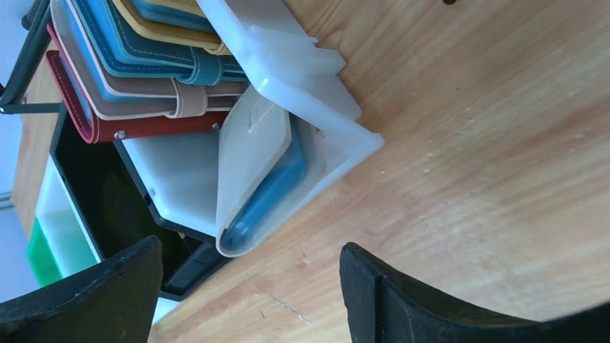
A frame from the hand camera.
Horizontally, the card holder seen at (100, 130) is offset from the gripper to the left.
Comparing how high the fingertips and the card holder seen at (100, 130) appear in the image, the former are lower.
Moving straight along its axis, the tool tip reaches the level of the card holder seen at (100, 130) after 3 inches.
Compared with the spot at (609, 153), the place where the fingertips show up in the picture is lower.
